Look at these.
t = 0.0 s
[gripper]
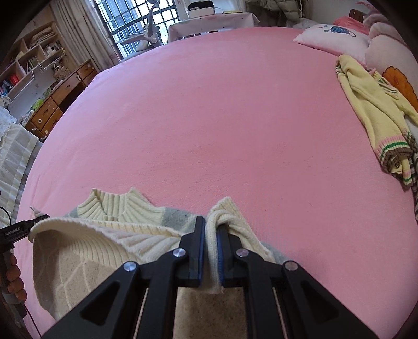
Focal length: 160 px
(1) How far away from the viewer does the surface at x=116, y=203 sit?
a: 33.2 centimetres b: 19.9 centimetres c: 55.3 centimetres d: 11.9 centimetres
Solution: b
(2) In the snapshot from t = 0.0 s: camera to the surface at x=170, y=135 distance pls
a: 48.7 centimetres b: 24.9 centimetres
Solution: b
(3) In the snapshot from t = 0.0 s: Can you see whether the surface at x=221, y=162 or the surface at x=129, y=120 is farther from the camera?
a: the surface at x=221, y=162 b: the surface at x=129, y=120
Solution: b
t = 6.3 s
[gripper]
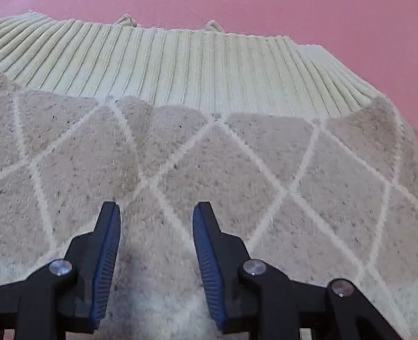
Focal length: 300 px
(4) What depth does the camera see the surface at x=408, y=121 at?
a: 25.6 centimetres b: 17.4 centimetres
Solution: a
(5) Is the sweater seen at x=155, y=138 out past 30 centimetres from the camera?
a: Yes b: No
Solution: b
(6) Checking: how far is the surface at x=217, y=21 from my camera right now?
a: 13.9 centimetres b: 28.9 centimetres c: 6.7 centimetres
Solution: b
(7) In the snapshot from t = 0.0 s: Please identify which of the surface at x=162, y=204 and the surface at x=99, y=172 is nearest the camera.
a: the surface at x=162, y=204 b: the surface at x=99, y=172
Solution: a
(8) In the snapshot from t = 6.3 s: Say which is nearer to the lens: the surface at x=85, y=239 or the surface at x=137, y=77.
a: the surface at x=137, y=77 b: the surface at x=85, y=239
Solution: b
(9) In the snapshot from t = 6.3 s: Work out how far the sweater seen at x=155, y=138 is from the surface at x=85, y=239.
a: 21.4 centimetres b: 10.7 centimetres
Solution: b
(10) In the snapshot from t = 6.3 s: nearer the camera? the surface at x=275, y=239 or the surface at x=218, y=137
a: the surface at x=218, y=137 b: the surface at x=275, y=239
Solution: b
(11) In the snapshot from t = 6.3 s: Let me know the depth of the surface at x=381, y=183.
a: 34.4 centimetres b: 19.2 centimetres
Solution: b
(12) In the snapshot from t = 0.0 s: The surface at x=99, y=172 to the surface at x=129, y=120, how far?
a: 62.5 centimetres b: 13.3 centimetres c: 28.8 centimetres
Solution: b
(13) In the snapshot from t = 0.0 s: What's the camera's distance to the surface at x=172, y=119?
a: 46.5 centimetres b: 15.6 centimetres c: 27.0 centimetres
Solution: c
